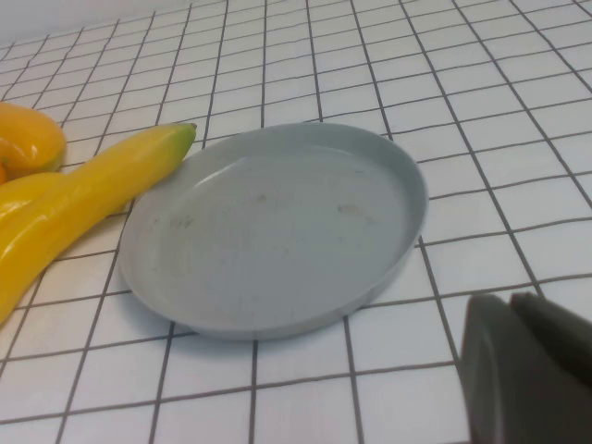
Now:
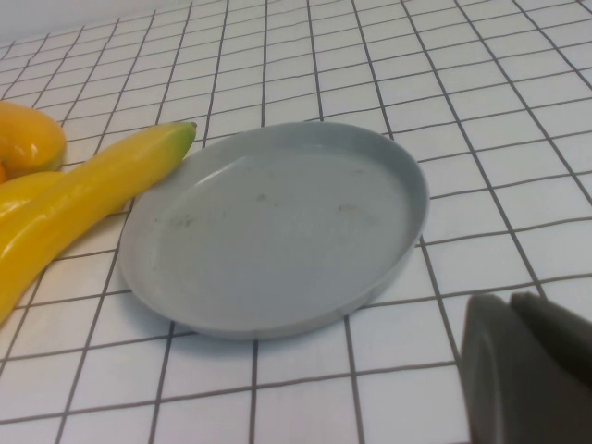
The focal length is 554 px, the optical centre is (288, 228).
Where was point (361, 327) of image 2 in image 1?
[360, 328]
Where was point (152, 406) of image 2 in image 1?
[152, 406]
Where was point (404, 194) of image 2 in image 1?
[403, 195]
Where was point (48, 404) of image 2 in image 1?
[48, 404]
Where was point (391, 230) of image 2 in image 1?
[390, 231]
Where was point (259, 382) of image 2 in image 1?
[259, 382]
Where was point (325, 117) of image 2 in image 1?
[324, 117]
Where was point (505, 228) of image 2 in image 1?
[504, 229]
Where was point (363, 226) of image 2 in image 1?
[362, 226]
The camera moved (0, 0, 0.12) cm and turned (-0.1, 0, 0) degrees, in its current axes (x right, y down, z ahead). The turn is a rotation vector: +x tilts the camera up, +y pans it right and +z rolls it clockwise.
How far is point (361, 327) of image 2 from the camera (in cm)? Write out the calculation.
Match in image 1: (360, 328)
Lens distortion: small
With the camera's turn undone = (360, 328) rotated by (0.1, 0, 0) degrees = (360, 327)
Disparity in x = 360 - 361 = -1 px, too small to triangulate
Depth by eye ≈ 27.6 cm
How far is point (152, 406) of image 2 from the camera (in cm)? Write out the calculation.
Match in image 1: (152, 406)
Lens distortion: small
With the camera's turn undone = (152, 406) rotated by (0.1, 0, 0) degrees = (152, 405)
Disparity in y = 405 - 406 = -1 px, too small to triangulate
Depth by eye ≈ 26.5 cm
